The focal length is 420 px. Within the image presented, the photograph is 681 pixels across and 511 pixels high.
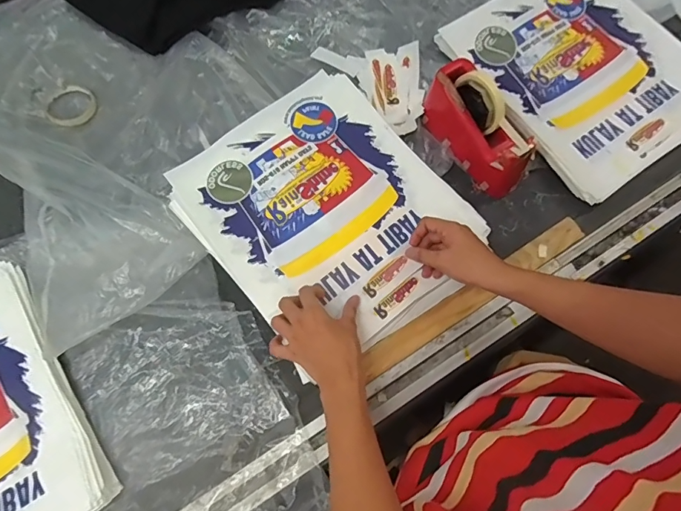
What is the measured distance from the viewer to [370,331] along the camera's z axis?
591 mm

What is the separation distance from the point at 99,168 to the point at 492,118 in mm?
616

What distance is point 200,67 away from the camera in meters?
0.747

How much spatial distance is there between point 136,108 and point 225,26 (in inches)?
8.60

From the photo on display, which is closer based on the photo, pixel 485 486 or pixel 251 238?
pixel 485 486

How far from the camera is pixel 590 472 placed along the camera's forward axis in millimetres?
336

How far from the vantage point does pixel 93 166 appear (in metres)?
0.678

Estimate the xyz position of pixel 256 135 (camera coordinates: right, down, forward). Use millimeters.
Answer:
(-137, -195, 688)

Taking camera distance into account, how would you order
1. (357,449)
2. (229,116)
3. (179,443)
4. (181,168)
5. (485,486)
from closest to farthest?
(485,486) → (357,449) → (179,443) → (181,168) → (229,116)

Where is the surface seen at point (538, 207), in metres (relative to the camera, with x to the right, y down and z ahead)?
(0.317, -0.077, 0.678)

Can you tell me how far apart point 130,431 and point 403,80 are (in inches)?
27.47

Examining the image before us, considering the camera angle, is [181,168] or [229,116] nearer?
[181,168]

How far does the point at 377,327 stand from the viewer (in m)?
0.595

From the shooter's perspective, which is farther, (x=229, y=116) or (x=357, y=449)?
(x=229, y=116)

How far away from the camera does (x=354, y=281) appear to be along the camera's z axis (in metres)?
0.620

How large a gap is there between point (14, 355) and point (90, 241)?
7.44 inches

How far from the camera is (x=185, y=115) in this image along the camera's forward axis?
0.731 meters

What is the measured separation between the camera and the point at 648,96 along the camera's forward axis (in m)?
0.705

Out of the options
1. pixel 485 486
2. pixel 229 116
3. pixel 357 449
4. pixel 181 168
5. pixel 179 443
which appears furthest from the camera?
pixel 229 116

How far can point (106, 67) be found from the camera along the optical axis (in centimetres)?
78.0

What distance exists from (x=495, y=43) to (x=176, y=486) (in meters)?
0.856

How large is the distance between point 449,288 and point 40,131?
0.725 metres

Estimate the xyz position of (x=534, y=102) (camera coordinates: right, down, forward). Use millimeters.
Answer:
(326, -257, 710)
